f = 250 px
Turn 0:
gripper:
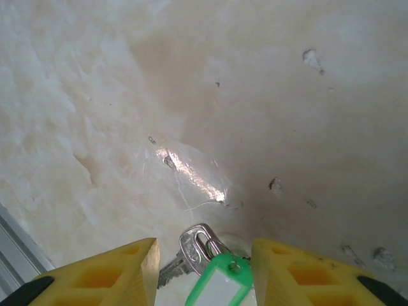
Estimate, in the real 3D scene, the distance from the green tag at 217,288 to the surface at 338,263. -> About 0.072 metres.
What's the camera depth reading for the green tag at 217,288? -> About 0.124 metres.
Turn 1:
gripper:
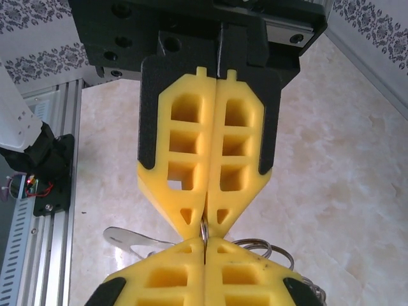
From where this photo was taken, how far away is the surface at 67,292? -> About 0.414 metres.
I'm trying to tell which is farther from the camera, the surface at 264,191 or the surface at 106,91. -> The surface at 106,91.
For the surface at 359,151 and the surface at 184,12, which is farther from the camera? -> The surface at 359,151.
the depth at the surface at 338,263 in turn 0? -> About 0.070 metres.
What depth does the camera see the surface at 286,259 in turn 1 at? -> About 0.400 metres.
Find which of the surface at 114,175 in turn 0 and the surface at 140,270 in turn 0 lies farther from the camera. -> The surface at 114,175 in turn 0.
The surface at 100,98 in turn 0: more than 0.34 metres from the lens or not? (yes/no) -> No.
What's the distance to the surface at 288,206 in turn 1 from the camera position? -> About 0.448 metres.
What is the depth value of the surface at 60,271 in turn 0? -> About 0.068 metres.
